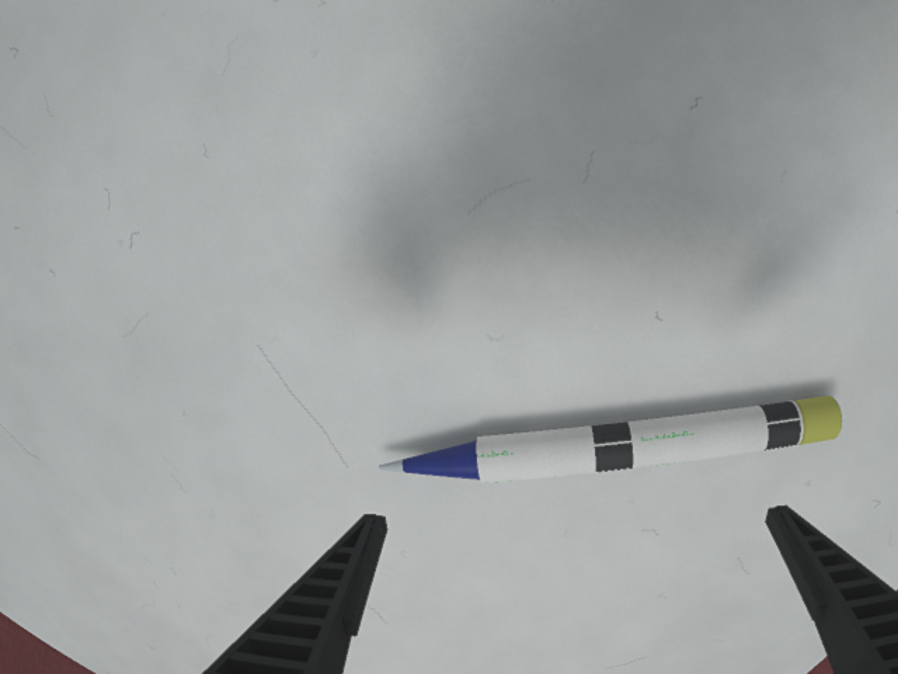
Relative to the gripper's fingertips, the spot at pixel (584, 541) is positioned 1 centimeter right, 6 centimeters down and 6 centimeters forward.
I can touch the spot at pixel (205, 44) with my fingertips by moving 10 centimeters left, 11 centimeters up and 6 centimeters forward.
To be level with the marker, the gripper must still advance 5 centimeters.
With the gripper as reference, the marker sits to the right.
Distance from the claw tips to the spot at pixel (581, 434) is estimated at 6 centimeters.
